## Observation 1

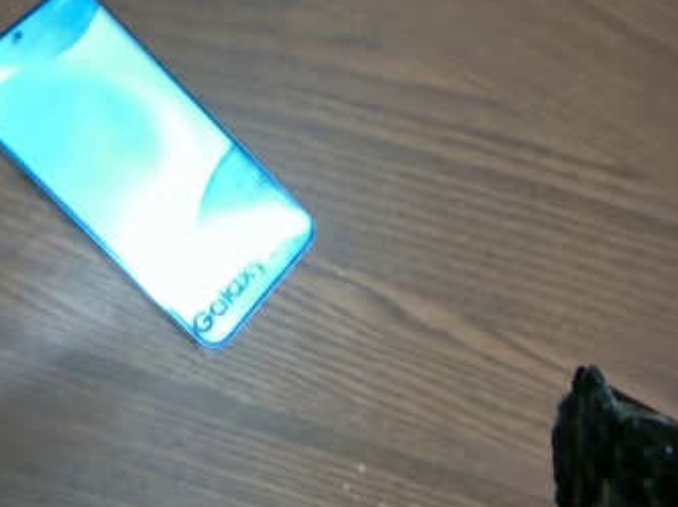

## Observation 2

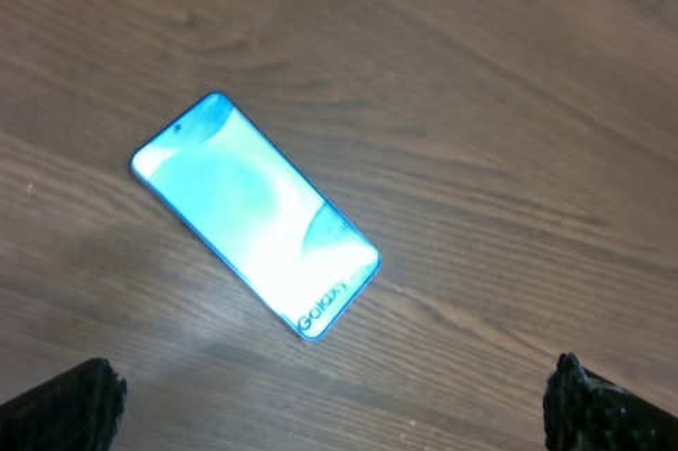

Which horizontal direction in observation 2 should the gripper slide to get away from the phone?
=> Right
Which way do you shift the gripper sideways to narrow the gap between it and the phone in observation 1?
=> Left
